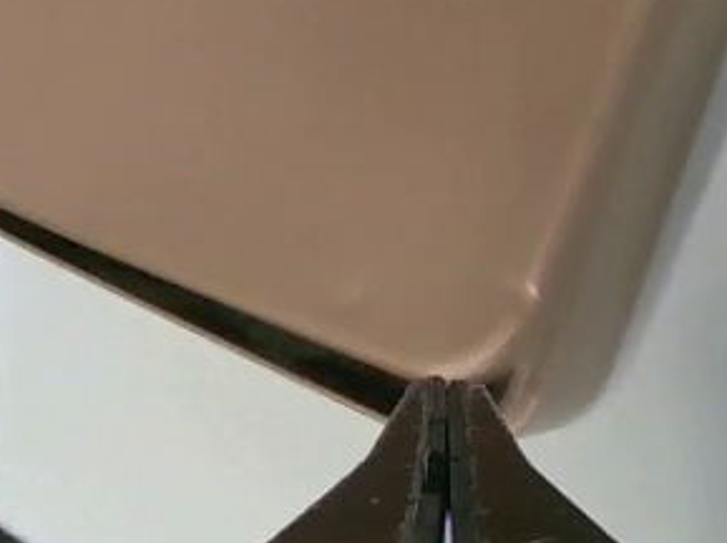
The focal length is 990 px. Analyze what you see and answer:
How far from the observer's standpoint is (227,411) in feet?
1.028

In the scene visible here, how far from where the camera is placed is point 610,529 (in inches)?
9.81

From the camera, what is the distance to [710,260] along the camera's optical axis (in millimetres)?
240

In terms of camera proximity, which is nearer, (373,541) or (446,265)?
(373,541)

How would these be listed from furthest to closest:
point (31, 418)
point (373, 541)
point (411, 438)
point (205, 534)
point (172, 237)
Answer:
point (31, 418), point (205, 534), point (172, 237), point (411, 438), point (373, 541)

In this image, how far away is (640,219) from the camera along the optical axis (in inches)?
8.94

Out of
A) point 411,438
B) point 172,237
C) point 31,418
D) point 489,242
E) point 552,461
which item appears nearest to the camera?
point 411,438

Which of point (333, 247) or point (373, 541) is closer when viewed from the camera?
point (373, 541)

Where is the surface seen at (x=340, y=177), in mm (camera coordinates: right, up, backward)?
(-5, 20, -216)

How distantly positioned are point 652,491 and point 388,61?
0.126 meters

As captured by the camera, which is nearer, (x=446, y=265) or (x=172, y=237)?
(x=446, y=265)

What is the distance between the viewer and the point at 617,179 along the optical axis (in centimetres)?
20.1

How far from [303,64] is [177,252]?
0.174ft

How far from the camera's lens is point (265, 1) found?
0.231 m

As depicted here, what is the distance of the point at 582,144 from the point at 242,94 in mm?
83

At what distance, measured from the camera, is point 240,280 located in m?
0.226

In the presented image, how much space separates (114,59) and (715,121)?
15.2 centimetres

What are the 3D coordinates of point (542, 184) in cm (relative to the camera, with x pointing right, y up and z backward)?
(3.6, 1.7, -19.4)

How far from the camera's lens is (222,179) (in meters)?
0.232

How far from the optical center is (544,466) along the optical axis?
260 mm

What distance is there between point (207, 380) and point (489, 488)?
228 millimetres

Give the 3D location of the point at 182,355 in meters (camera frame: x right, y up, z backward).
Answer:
(-0.057, -0.027, -0.322)

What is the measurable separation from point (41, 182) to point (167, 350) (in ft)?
0.274
